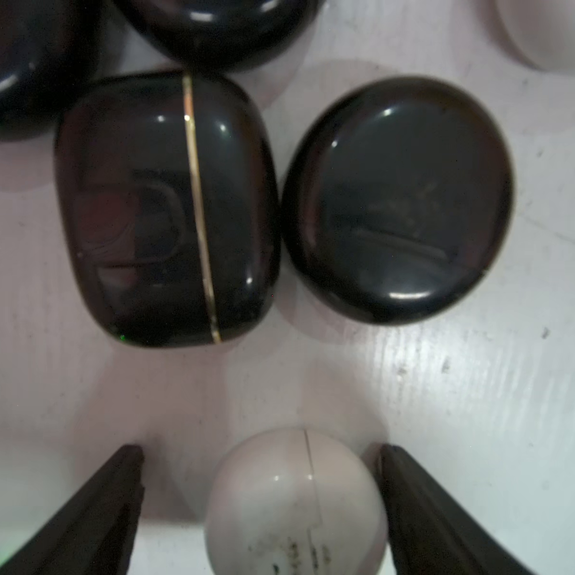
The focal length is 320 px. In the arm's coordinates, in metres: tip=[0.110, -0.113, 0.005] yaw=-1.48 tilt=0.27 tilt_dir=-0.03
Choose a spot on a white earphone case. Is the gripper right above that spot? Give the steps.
White earphone case: pixel (294, 497)
Going straight down, the gripper lands at: (259, 464)
Offset right in the image ≈ 0.007 m
Offset up in the image ≈ 0.004 m
Image right, in the arm's axes = (cos(yaw), sin(yaw)) = (cos(-1.48), sin(-1.48)) = (0.091, -0.996)
Image up, in the arm's axes = (-sin(yaw), cos(yaw)) = (0.996, 0.091)
Move = offset right × image right + offset up × image up = 0.007 × (0.091, -0.996) + 0.004 × (0.996, 0.091) = (0.005, -0.007) m
Target = tip + move = (0.110, -0.113) + (0.005, -0.007) = (0.115, -0.120) m
Length of the move = √(0.005² + (-0.007)²) = 0.009 m
Lined up (within 0.02 m)? 0.009 < 0.02, so yes
